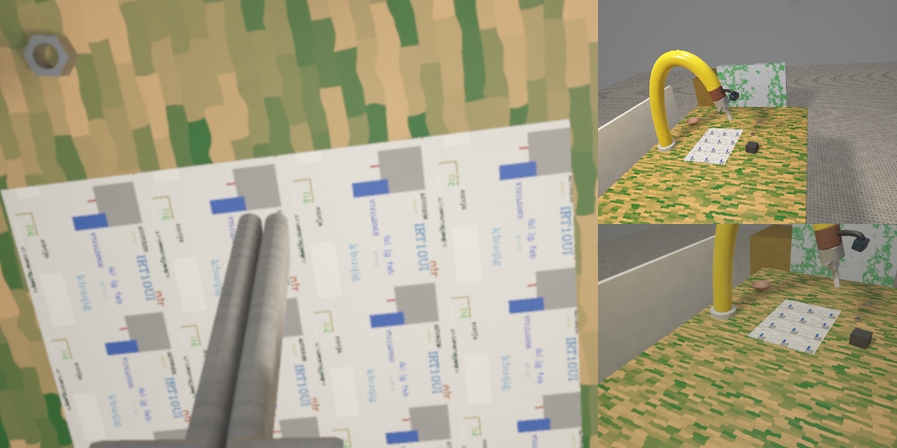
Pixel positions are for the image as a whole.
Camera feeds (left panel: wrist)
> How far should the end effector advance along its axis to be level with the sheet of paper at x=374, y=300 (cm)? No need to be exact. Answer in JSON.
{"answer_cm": 12}
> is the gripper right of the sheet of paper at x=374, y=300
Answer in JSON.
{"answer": false}
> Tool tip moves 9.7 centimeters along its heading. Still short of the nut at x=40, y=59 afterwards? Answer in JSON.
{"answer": true}
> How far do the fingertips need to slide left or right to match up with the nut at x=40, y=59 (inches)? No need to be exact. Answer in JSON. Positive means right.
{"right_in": -5}
